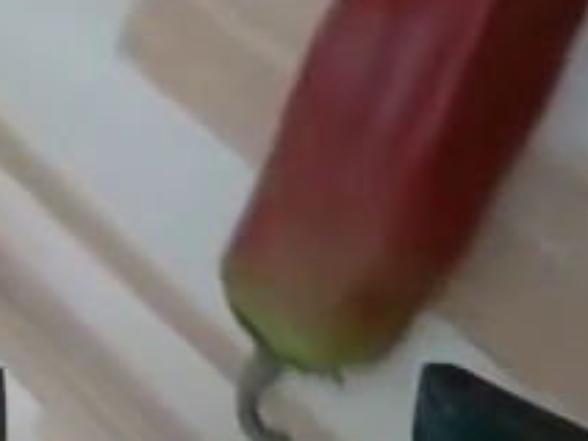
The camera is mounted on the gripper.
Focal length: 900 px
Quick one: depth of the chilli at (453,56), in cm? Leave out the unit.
15.9

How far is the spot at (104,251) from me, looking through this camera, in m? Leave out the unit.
0.214

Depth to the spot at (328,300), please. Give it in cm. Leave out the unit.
17.5

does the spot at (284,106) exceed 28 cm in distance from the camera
no

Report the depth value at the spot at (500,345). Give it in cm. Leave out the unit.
18.5

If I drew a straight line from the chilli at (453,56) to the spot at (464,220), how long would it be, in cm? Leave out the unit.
3.1

